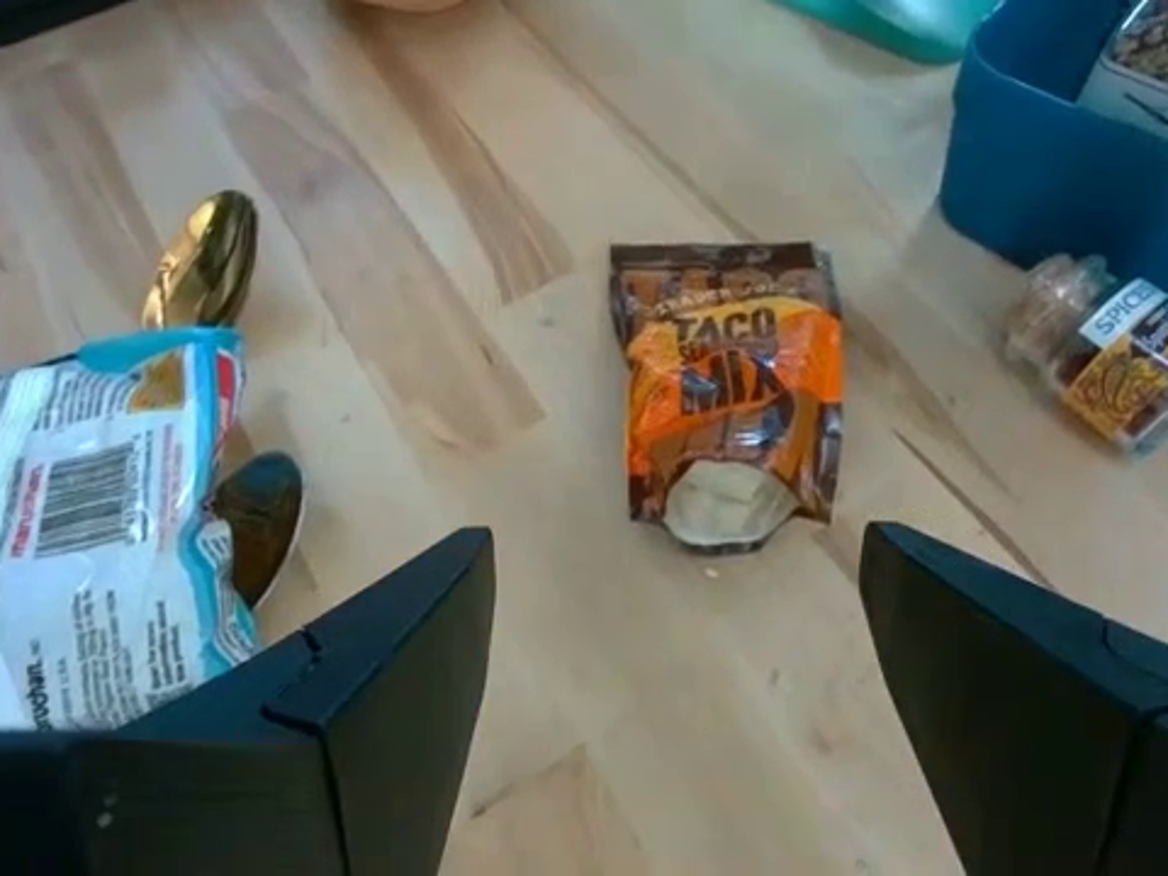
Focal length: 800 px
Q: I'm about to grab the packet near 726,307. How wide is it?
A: 6.3 centimeters
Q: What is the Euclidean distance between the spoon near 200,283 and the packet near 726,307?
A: 18.0 centimeters
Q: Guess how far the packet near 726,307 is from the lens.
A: 27.2 centimeters
